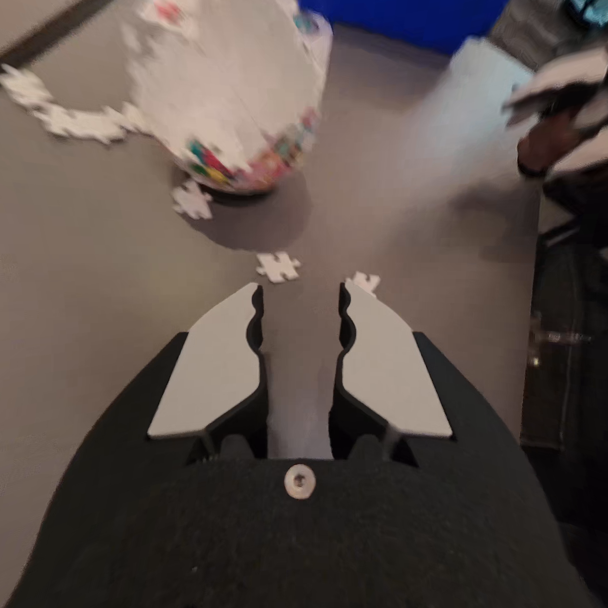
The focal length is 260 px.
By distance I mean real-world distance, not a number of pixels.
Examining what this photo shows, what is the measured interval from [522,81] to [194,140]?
61.2cm

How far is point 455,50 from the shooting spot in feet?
1.323

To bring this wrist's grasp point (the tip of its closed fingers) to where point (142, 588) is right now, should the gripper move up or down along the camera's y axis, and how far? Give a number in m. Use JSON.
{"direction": "down", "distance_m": 0.051}

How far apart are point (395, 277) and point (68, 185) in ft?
1.015

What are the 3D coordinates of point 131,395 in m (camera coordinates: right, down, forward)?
(-0.047, 0.025, 0.070)

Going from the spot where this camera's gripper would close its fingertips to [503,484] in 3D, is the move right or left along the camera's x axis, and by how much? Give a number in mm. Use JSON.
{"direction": "right", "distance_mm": 42}

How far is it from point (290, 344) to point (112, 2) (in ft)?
1.335

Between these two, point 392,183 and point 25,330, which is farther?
point 392,183

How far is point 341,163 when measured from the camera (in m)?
0.296

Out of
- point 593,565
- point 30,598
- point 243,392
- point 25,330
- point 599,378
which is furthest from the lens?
point 599,378

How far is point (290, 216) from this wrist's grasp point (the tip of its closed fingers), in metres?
0.143

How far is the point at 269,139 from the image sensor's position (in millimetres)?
174

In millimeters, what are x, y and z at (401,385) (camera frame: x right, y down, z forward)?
(28, 23, 73)

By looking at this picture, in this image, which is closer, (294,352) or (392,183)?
(294,352)

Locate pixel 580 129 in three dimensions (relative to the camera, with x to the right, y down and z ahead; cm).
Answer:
(28.0, -17.7, 25.9)

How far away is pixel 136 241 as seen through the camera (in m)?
0.215

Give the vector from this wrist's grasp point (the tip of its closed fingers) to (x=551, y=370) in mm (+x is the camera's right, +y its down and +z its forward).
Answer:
(291, 87, 155)

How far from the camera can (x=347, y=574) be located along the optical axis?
0.039 metres

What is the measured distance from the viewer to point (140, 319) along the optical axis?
0.659ft

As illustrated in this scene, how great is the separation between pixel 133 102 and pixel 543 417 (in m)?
0.544

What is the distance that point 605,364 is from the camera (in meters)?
0.289

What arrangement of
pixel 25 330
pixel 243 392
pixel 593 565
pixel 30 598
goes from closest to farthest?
pixel 30 598
pixel 243 392
pixel 25 330
pixel 593 565

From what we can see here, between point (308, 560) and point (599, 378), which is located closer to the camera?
point (308, 560)

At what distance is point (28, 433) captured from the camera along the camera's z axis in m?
0.166

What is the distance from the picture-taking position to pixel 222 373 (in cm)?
7.6

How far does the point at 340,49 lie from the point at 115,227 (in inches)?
14.79

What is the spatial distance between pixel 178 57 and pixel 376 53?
12.91 inches
